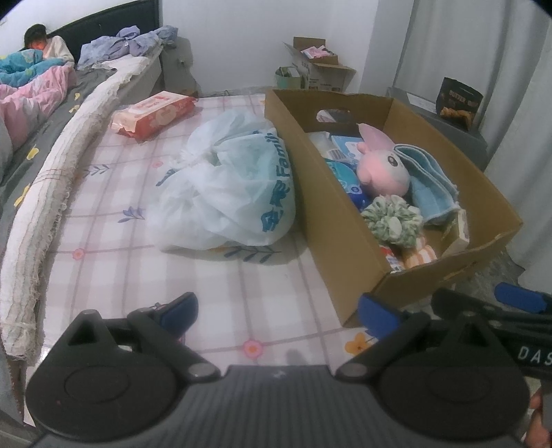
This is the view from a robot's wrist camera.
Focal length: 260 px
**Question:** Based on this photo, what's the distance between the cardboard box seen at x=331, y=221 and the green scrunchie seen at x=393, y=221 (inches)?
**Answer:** 3.6 in.

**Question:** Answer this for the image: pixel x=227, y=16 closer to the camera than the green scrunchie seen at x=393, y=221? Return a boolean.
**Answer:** False

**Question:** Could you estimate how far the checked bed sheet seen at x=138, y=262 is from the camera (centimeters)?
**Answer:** 28.6 cm.

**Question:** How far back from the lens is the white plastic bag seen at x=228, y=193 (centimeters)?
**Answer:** 24.2 cm.

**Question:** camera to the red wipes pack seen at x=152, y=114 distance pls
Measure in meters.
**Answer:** 0.452 m.

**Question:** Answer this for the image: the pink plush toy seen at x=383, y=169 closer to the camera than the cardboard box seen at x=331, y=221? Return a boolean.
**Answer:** False

